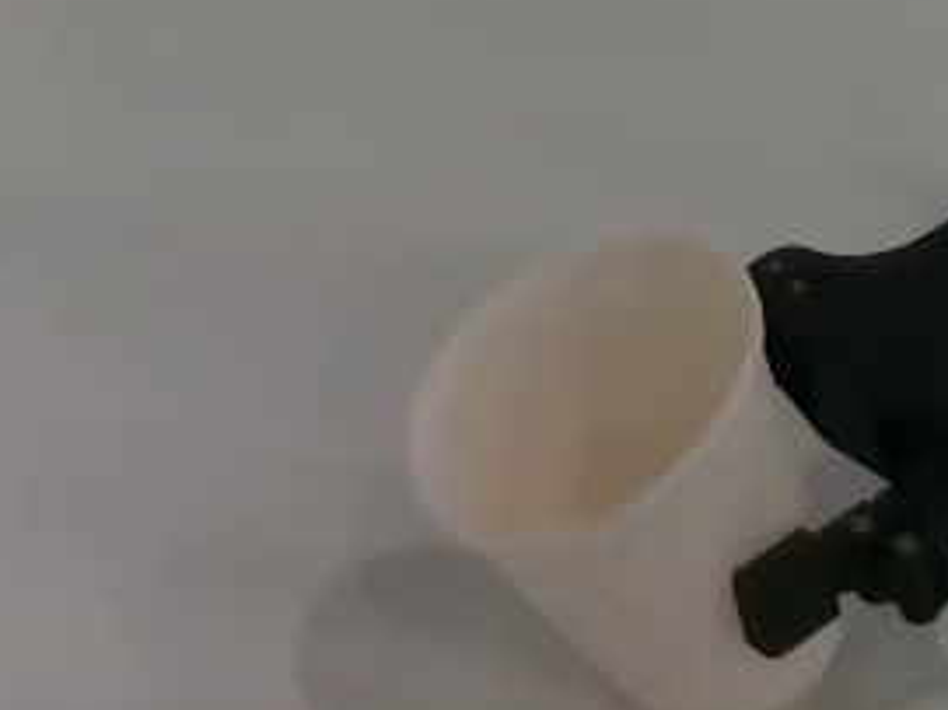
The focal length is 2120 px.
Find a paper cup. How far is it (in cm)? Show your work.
Pixel: (603, 456)
Endpoints: (539, 612), (763, 363)
Size in the image = √((763 − 539)² + (612 − 363)²) = 335 px
Actual size ≈ 6.7 cm
Distance = focal length × actual size ÷ size in the image = 2120 × 6.7 ÷ 335 = 42.4 cm
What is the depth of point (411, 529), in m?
0.498
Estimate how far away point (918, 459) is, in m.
0.415
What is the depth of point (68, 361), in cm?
55.0
